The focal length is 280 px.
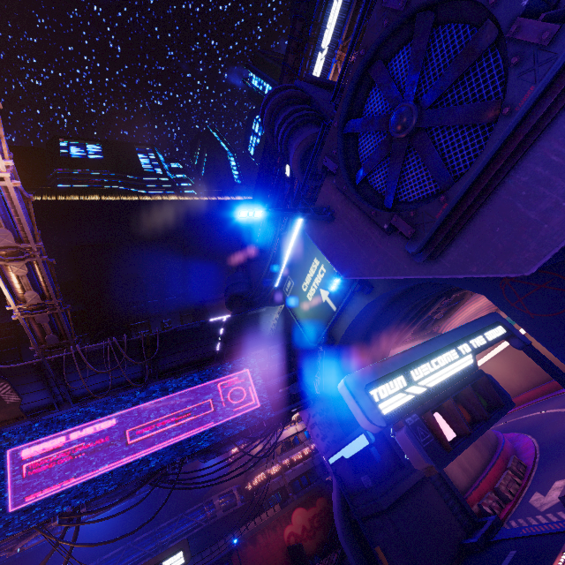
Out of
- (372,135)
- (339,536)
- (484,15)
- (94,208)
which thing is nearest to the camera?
(484,15)

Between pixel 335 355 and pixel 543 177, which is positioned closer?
pixel 543 177

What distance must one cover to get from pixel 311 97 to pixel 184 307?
71502 millimetres

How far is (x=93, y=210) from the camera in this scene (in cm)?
6900

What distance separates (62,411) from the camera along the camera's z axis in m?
15.0

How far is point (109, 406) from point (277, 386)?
10.8 m

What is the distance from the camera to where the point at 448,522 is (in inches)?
648

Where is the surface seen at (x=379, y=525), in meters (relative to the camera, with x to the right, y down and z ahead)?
(5.73, 14.41, 16.73)

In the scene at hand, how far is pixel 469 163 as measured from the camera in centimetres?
541

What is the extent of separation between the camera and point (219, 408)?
17.9 m

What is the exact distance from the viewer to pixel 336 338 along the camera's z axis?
59.4 ft

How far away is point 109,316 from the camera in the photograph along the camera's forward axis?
6738 centimetres

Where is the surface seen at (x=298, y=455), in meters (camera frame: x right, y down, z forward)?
(2.22, 23.55, 38.34)

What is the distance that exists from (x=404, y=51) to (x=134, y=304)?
79226 mm

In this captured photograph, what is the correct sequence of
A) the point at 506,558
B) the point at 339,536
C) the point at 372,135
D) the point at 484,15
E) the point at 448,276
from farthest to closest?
the point at 339,536, the point at 506,558, the point at 372,135, the point at 448,276, the point at 484,15

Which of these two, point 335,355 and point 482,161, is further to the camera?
point 335,355

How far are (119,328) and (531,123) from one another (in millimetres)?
68775

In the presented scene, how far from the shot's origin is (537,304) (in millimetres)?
9227

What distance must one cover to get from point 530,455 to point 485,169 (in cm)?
2919

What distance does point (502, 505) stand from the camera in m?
17.4

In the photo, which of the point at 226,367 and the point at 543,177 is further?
the point at 226,367

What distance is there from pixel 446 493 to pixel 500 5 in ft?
76.6

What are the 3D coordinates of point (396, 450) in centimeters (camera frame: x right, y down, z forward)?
(760, 1118, 1878)
